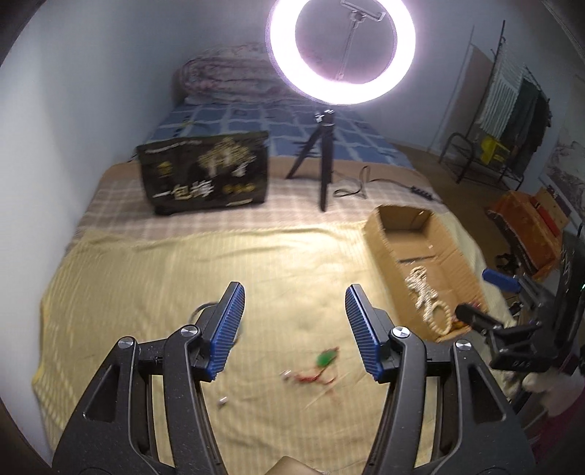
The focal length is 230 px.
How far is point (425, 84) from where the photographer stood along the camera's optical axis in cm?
140.2

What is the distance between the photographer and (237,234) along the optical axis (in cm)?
37.8

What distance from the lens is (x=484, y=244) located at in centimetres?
103.2

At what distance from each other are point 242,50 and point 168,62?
35.2 centimetres

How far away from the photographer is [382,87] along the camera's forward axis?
330 millimetres

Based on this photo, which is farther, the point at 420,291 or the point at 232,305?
the point at 420,291

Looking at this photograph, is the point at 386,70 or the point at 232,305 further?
the point at 386,70

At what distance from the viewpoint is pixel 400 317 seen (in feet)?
0.979

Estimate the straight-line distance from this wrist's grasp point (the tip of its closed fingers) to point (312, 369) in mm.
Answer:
184

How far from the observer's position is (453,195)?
137.5cm

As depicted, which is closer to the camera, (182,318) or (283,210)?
(182,318)

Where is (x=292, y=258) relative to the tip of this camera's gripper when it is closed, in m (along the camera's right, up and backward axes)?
(0.000, -0.011, -0.232)

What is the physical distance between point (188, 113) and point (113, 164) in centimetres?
51.7

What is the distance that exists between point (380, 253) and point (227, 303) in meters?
0.311

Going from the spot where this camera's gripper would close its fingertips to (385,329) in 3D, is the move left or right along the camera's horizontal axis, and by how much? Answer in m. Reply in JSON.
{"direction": "right", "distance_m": 0.037}

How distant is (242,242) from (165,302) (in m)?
0.159

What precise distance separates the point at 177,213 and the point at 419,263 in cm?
47.7

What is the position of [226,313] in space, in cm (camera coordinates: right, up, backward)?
(-2.9, -3.6, -9.0)

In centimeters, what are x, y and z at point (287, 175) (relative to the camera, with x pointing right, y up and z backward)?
(-1.3, 13.2, -52.6)

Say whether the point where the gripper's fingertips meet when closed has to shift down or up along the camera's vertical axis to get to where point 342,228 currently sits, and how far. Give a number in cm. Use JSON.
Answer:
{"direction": "up", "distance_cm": 3.9}

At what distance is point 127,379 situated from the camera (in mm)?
45

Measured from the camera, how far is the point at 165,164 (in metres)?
0.327

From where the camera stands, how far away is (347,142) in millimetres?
789

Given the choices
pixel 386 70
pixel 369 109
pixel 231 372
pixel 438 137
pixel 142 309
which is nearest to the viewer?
pixel 231 372

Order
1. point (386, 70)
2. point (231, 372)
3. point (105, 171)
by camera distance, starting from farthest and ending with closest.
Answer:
point (105, 171)
point (386, 70)
point (231, 372)

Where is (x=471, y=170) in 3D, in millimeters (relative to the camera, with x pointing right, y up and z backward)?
(1951, 653, -1830)

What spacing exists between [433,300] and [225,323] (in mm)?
381
